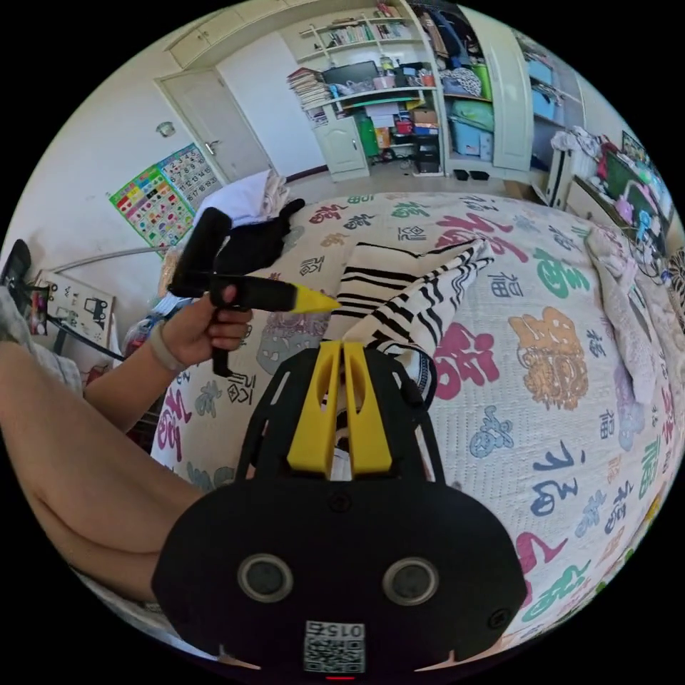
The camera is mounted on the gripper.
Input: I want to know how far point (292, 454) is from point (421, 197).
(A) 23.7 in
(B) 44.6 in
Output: (A) 23.7 in
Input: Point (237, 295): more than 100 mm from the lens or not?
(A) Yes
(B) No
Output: (A) Yes
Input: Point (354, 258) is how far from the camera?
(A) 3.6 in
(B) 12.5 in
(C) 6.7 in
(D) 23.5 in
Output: (B) 12.5 in
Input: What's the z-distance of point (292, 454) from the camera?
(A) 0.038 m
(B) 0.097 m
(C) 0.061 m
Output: (C) 0.061 m
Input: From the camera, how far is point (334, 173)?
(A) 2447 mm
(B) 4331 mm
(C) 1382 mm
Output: (C) 1382 mm
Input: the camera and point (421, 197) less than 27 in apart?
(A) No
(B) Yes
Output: (B) Yes
